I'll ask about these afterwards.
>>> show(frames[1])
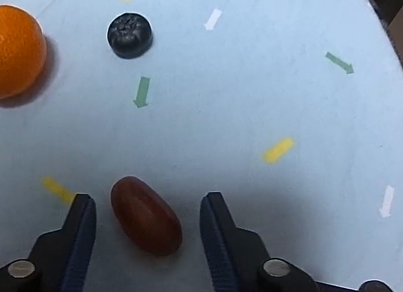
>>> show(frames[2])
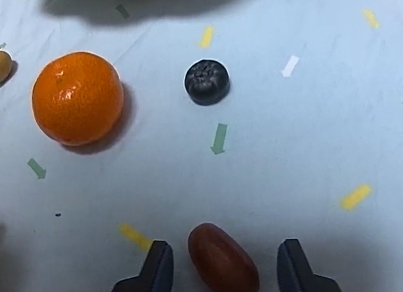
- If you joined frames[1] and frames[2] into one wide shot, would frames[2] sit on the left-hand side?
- yes
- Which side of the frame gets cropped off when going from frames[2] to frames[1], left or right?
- left
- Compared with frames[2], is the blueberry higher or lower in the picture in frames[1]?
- higher
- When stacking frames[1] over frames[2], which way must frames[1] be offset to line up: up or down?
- down
